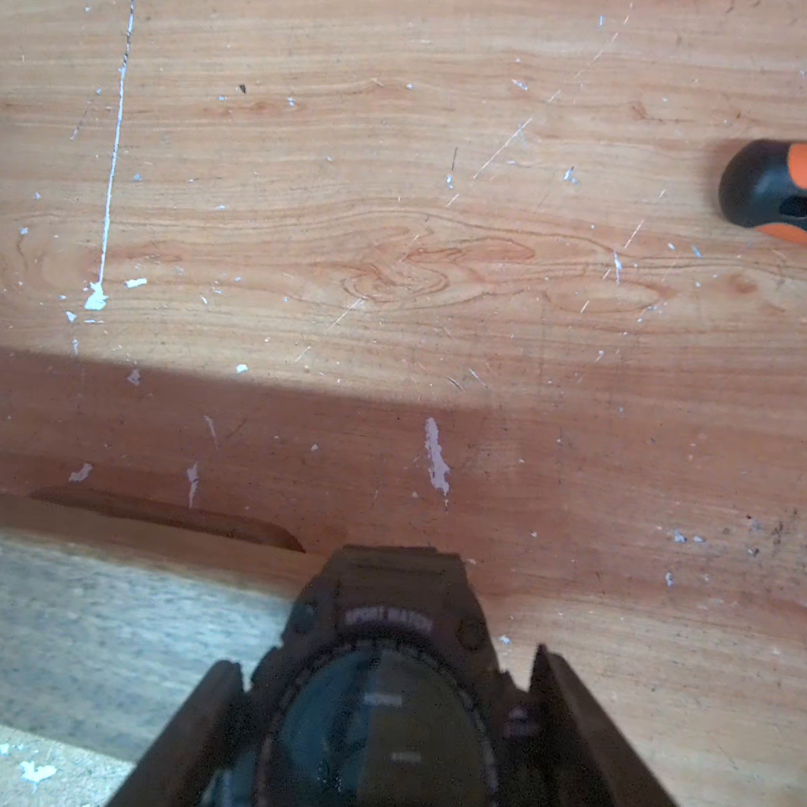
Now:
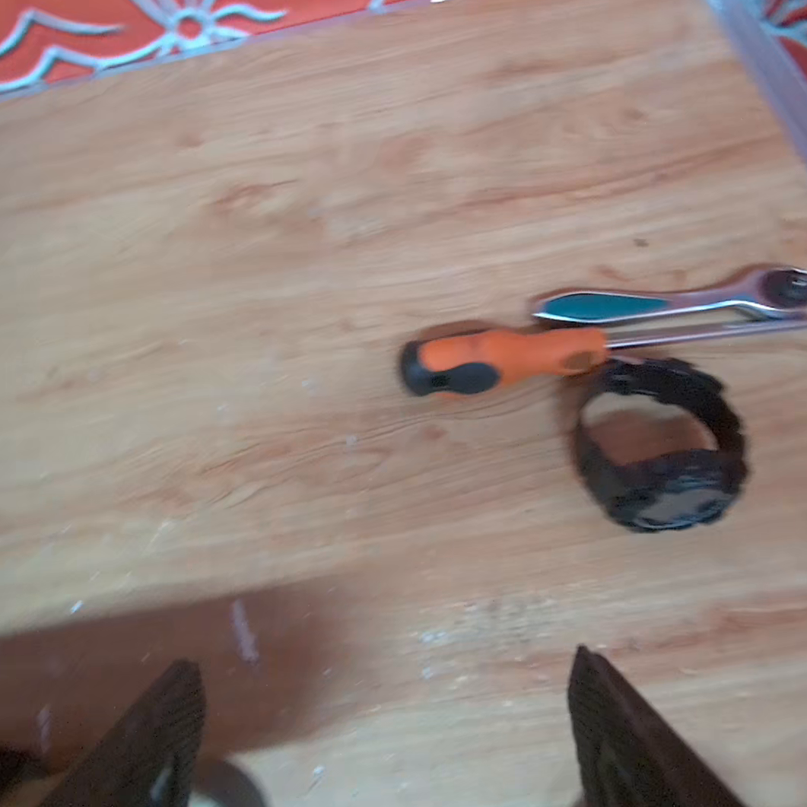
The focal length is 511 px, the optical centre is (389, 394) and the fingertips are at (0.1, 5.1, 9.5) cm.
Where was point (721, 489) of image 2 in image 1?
out of view
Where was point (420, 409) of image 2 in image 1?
[726, 248]
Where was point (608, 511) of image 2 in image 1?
out of view
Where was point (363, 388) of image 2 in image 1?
[648, 200]
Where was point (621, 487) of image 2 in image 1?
out of view
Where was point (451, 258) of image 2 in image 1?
out of view
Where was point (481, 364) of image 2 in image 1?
out of view
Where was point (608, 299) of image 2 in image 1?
out of view
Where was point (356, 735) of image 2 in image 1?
[559, 617]
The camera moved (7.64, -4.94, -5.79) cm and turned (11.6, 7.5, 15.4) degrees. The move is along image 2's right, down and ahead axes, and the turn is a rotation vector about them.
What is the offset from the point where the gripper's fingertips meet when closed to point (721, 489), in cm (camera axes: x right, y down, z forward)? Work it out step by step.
In image 1: out of view, so can't triangulate
Depth ≈ 21.3 cm
Right of the camera ≈ 13.9 cm
Down from the camera ≈ 3.7 cm
Offset = (right, down, depth) − fingertips = (13.9, 3.7, 21.3) − (0.1, 5.1, 9.5) = (13.8, -1.4, 11.8) cm
Between the fingers? no
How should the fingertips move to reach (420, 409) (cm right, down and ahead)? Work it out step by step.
In image 1: (726, 248)
Lens distortion: small
Corrected for the turn = (726, 248) rotated by (-11.6, -7.5, -15.4) degrees = (594, 295)
Parallax in x = 594 − 420 = 174 px
Pixels from centre = 594 − 389 = 205 px
Depth = (focal length × move right − pixels from centre × move ahead) / parallax = (511 × 7.64 − 205 × (-5.79)) / 174 = (3904.04 − (-1186.95)) / 174 = 5090.99 / 174 = 29.3 cm
Right of the camera = (x − centre x) × depth / focal length = (420 − 389) × 29.3 / 511 = 1.8 cm
Down from the camera = (y − centre y) × depth / focal length = (409 − 394) × 29.3 / 511 = 0.9 cm
Offset = (right, down, depth) − fingertips = (1.8, 0.9, 29.3) − (0.1, 5.1, 9.5) = (1.7, -4.2, 19.8) cm
Between the fingers? no
